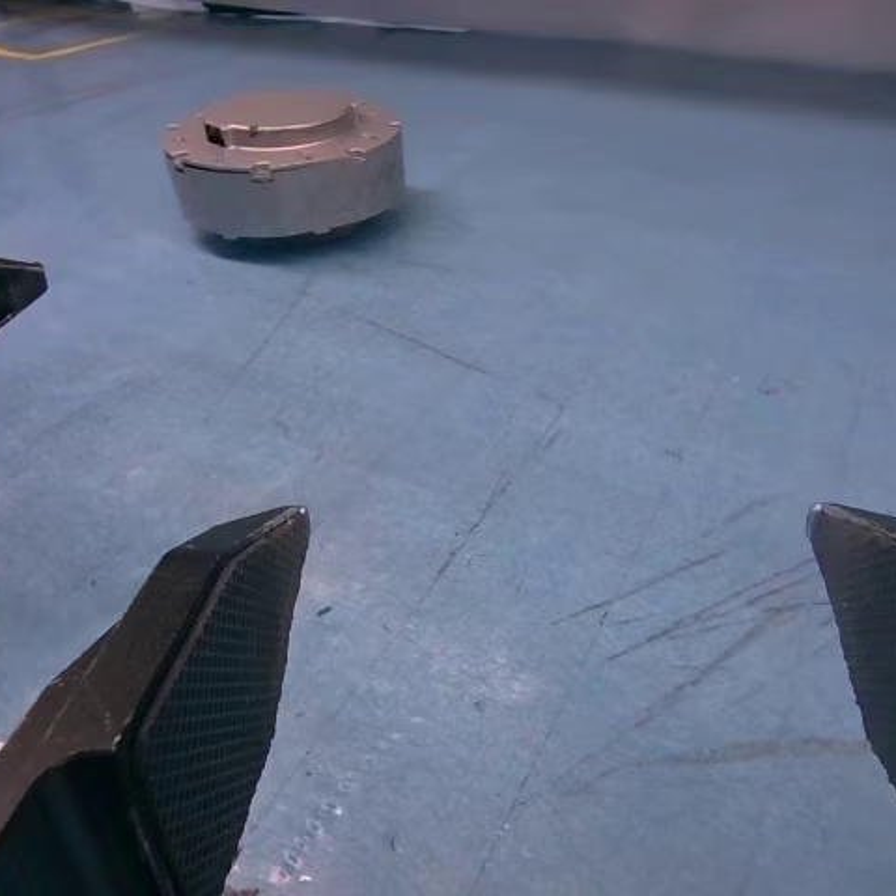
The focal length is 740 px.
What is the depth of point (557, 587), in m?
0.17
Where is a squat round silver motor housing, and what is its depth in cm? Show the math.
Pixel: (280, 163)
Edge pixels: (168, 171), (401, 155)
Span in the image = sqrt((401 - 168)^2 + (171 - 155)^2) = 234 px
Real span ≈ 9.1 cm
Depth = focal length * real span / span in the image = 740 * 9.1 / 234 = 28.8 cm
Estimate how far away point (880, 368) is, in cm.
23.0
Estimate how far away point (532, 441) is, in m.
0.20
